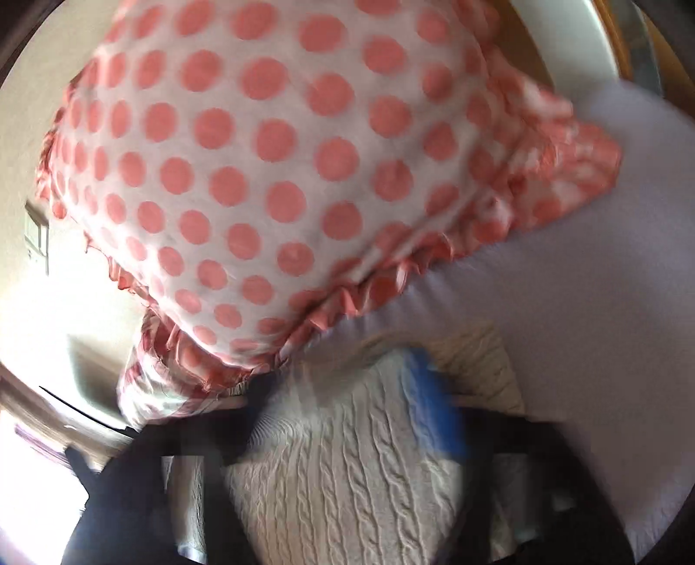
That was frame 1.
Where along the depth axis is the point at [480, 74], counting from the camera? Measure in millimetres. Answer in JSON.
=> {"estimate_mm": 140}
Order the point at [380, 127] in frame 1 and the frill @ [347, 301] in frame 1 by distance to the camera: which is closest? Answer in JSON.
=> {"estimate": "point at [380, 127] in frame 1"}
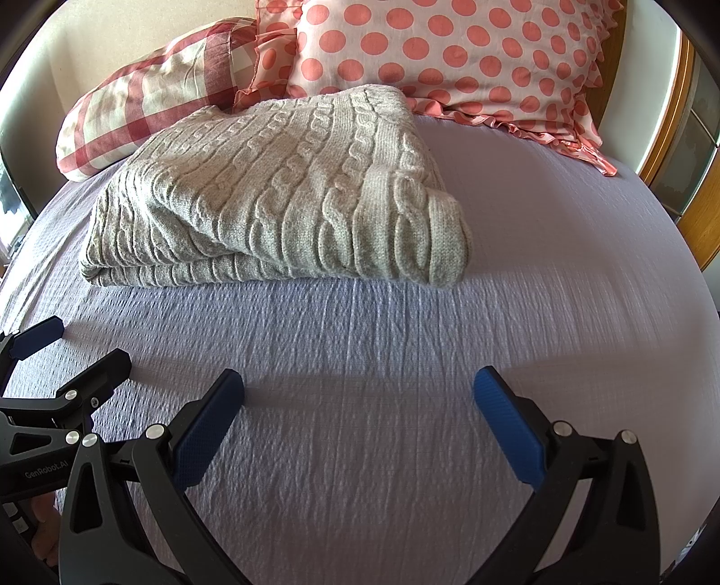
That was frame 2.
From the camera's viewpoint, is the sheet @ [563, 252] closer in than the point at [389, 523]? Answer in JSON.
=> {"estimate": false}
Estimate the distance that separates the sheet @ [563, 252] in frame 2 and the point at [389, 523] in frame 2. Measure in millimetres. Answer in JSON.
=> {"estimate_mm": 193}
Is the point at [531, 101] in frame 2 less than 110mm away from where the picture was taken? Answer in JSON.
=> {"estimate": false}
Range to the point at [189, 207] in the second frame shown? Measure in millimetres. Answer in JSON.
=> {"estimate_mm": 94}
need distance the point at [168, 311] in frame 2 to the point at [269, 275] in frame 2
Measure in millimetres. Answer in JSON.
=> {"estimate_mm": 65}
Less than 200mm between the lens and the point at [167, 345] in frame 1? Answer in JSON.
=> {"estimate": false}
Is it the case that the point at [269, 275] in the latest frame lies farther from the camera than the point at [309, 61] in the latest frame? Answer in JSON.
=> {"estimate": false}
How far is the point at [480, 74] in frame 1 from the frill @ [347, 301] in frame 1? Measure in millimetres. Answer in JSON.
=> {"estimate_mm": 236}
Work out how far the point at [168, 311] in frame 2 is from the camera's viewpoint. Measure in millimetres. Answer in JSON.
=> {"estimate_mm": 130}
